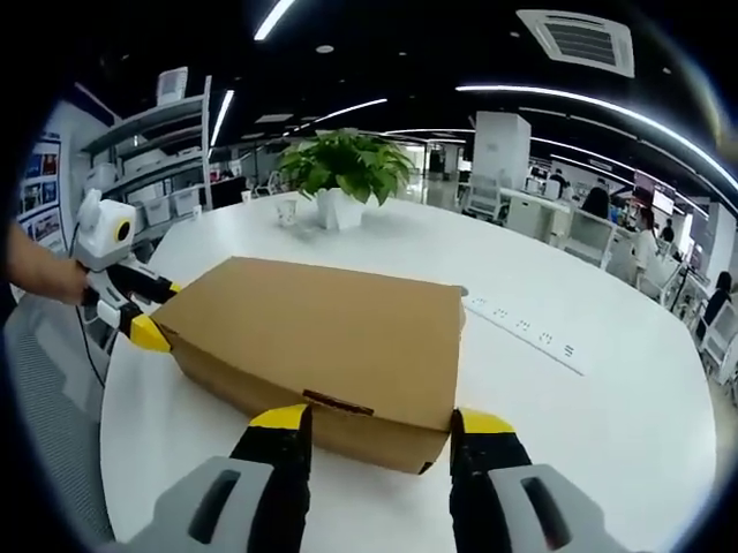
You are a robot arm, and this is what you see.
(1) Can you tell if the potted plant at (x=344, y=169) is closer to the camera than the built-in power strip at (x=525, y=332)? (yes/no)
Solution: No
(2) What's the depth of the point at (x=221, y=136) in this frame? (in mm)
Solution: 4378 mm
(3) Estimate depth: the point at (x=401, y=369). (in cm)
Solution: 13 cm
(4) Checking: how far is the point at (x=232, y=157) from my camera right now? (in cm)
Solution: 488 cm
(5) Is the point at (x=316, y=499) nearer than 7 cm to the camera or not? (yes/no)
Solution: No
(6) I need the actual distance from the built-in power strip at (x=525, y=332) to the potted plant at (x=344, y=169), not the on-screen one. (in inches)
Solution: 22 in
